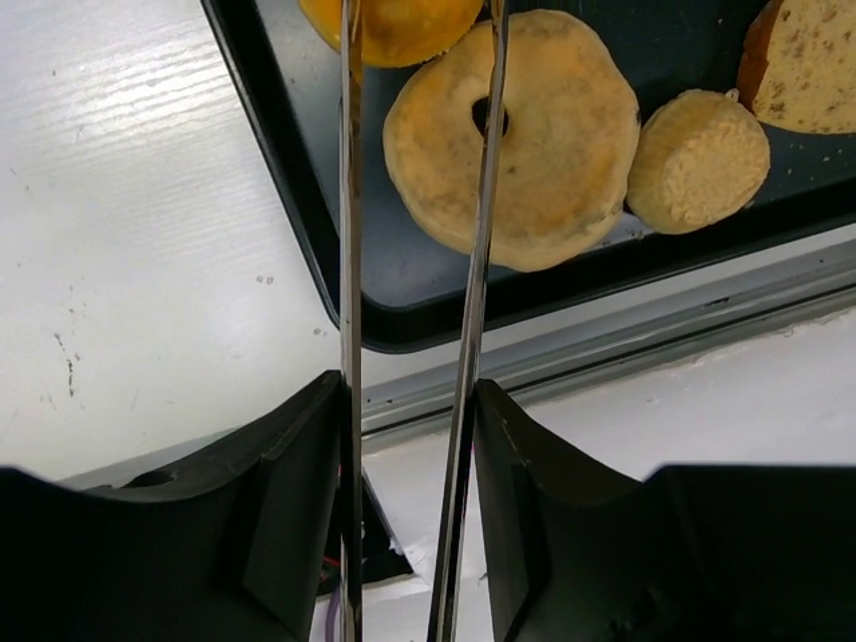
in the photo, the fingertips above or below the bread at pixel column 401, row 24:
below
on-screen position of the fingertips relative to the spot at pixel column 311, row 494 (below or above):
above
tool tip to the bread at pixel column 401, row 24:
0.14 meters
